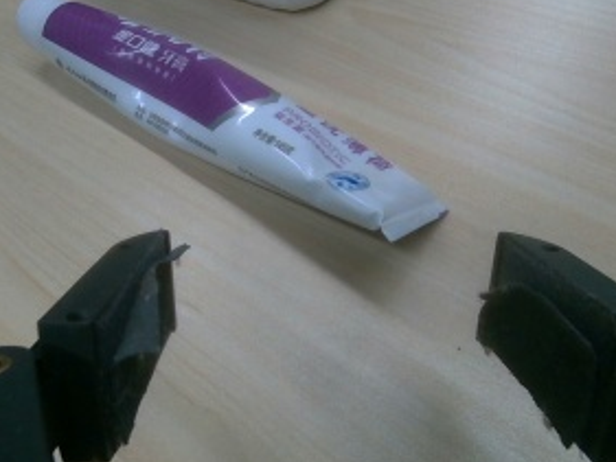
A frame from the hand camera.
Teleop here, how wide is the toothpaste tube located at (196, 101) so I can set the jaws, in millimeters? 32 mm or so.
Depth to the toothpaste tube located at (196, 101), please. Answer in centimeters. The toothpaste tube located at (196, 101) sits about 16.6 cm away.
